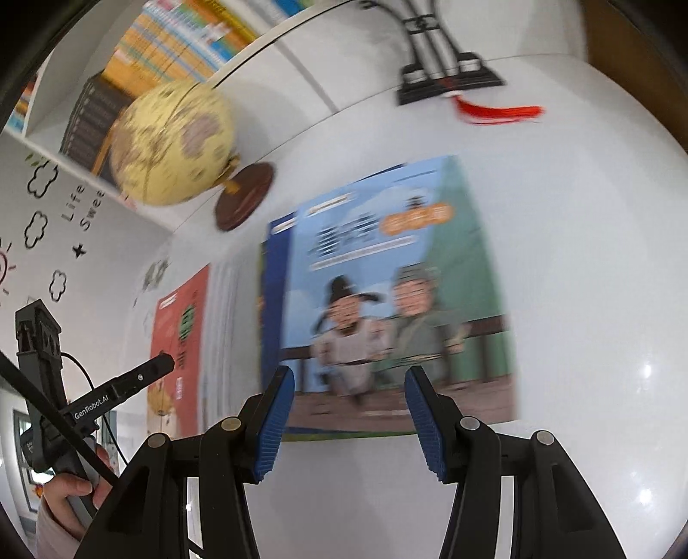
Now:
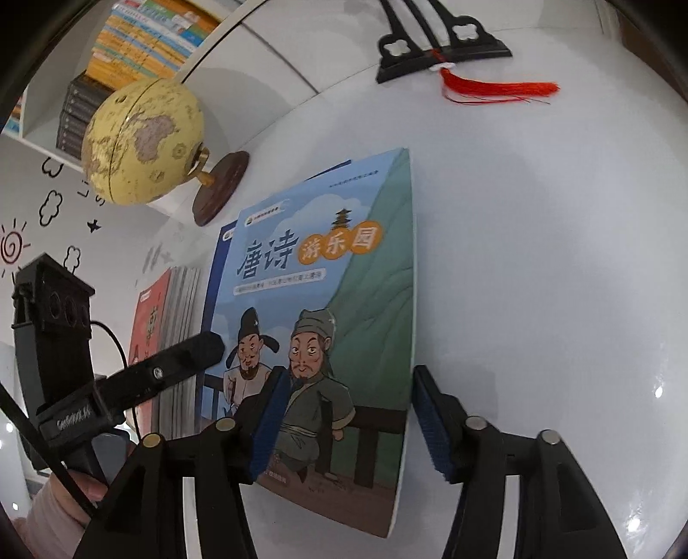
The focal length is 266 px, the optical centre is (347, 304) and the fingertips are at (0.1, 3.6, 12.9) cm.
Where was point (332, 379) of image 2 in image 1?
[440, 309]
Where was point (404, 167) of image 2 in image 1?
[455, 167]
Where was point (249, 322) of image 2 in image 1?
[339, 288]
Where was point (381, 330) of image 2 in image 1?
[471, 269]
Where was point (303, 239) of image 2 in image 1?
[384, 218]
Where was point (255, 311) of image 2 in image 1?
[345, 277]
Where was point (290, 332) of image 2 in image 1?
[388, 285]
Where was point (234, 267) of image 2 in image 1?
[304, 250]
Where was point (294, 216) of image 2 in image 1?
[365, 204]
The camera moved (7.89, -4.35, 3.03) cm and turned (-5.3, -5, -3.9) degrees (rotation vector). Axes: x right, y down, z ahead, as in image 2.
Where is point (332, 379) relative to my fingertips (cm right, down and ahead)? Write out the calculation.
Same point in image 1: (440, 309)
Lens distortion: small
With the camera's turn undone = (440, 309) rotated by (5.3, 5, 3.9) degrees = (467, 291)
Disparity in x = 467 - 332 = 135 px
Pixels from centre = 467 - 347 = 120 px
Depth = (focal length * move right - pixels from centre * move ahead) / disparity = (266 * 7.89 - 120 * 3.03) / 135 = (2098.74 - 363.6) / 135 = 1735.14 / 135 = 12.9 cm
Right of the camera = (x - centre x) * depth / focal length = (332 - 347) * 12.9 / 266 = -0.7 cm
Down from the camera = (y - centre y) * depth / focal length = (379 - 304) * 12.9 / 266 = 3.6 cm
From the fingertips = (right, down, depth) - fingertips = (-0.7, 3.6, 12.9) - (0.1, 3.6, 12.9) = (-0.8, 0.0, 0.0) cm
Between the fingers? yes
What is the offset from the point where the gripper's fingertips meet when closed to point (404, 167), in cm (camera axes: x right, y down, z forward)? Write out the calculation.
Same point in image 1: (455, 167)
Lens distortion: too large to triangulate
Depth ≈ 14.1 cm
Right of the camera ≈ 3.4 cm
Down from the camera ≈ -8.3 cm
From the fingertips = (right, down, depth) - fingertips = (3.4, -8.3, 14.1) - (0.1, 3.6, 12.9) = (3.3, -11.9, 1.2) cm
Between the fingers? no
